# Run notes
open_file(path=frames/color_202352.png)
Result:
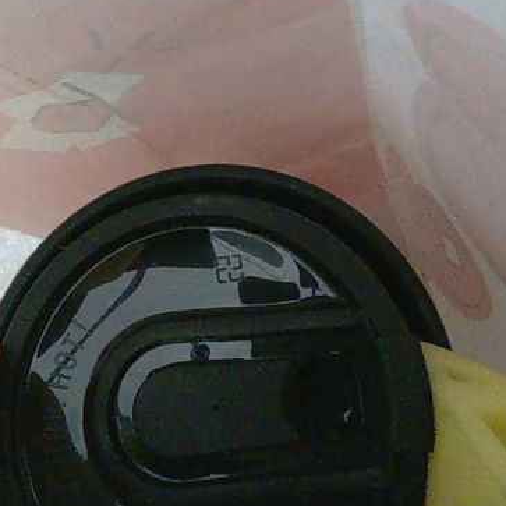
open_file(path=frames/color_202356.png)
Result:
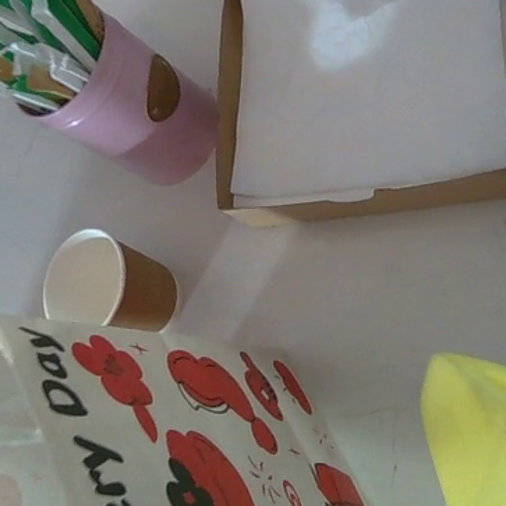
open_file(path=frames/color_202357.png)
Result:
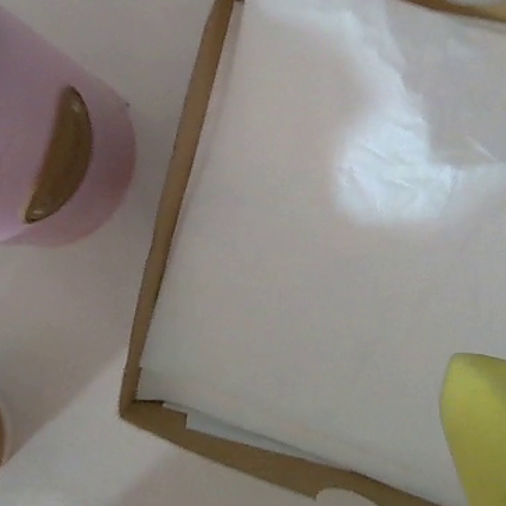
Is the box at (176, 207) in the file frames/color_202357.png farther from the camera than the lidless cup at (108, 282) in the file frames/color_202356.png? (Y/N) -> N
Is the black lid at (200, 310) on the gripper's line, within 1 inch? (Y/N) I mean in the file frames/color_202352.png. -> Y
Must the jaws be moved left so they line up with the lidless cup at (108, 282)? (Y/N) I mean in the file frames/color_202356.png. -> Y
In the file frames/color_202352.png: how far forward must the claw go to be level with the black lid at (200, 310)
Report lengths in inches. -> approx. 0.2 inches
